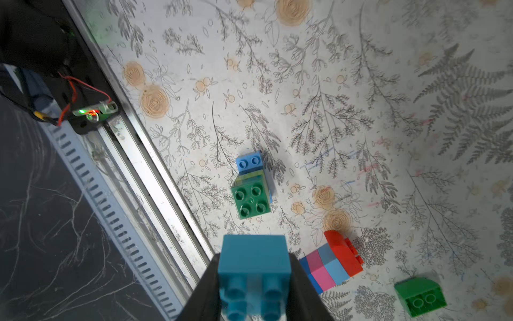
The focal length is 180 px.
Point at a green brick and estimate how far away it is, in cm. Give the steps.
Pixel: (250, 190)
Edge pixels: (233, 199), (268, 189)
Apparent size = sqrt((268 - 233)^2 + (199 - 189)^2) = 36 px
True size: about 3.4 cm
Distance from the camera = focal length * true size / apparent size = 180 * 3.4 / 36 = 17.0 cm
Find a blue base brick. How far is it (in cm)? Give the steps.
Pixel: (253, 270)
Edge pixels: (219, 277), (289, 277)
Apparent size = 289 - 219 = 70 px
True size: about 2.9 cm
Distance from the camera = focal length * true size / apparent size = 180 * 2.9 / 70 = 7.5 cm
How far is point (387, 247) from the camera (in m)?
0.25
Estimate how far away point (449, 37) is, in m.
0.20
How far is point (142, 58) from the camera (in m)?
0.23
